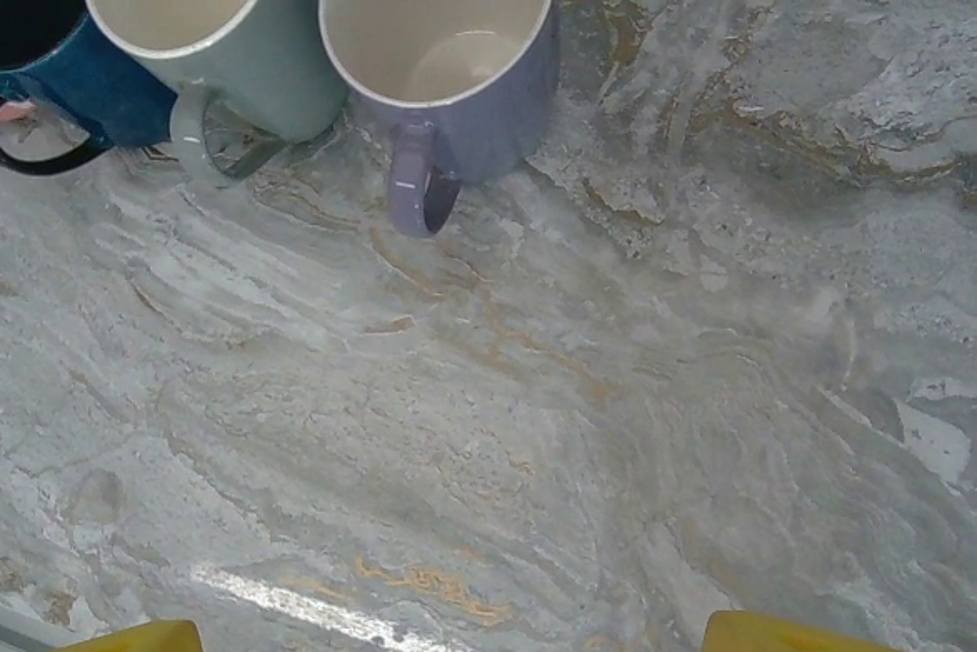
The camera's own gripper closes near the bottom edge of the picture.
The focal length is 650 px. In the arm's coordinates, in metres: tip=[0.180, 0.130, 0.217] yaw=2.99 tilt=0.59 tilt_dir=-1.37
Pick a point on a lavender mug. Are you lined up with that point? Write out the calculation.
Lavender mug: at (460, 74)
Going straight down, the gripper lands at: (553, 527)
Error right in the image ≈ -0.036 m
Error up in the image ≈ 0.217 m
Image right, in the arm's axes = (cos(yaw), sin(yaw)) = (cos(2.99), sin(2.99)) = (-0.989, 0.151)
Image up, in the arm's axes = (-sin(yaw), cos(yaw)) = (-0.151, -0.989)
Move = error right · image right + error up · image up = -0.036 · (-0.989, 0.151) + 0.217 · (-0.151, -0.989) = (0.003, -0.220) m
New position = tip + move = (0.180, 0.130) + (0.003, -0.220) = (0.183, -0.090) m
Distance to move = √(0.003² + (-0.220)²) = 0.220 m
Lined up (within 0.02 m)? 0.220 ≥ 0.02, so no
